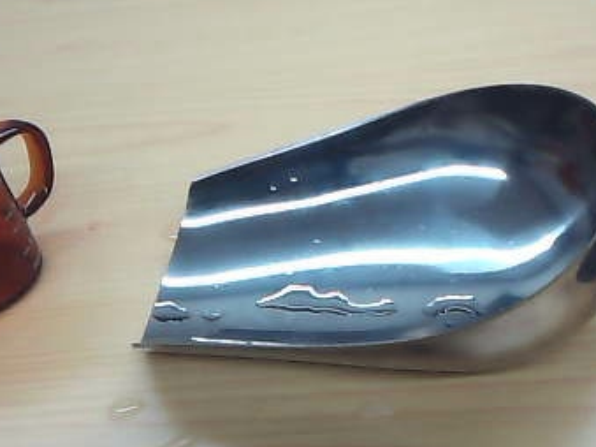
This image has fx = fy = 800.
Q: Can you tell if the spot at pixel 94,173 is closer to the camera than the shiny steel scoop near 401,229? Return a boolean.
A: false
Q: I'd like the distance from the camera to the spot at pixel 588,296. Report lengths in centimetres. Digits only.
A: 21.9
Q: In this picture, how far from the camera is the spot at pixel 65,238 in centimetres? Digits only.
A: 34.4
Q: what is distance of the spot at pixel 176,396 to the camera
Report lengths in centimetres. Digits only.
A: 26.5
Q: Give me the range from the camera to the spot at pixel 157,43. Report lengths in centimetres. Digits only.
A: 47.7
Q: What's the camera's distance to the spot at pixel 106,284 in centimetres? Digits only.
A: 31.6
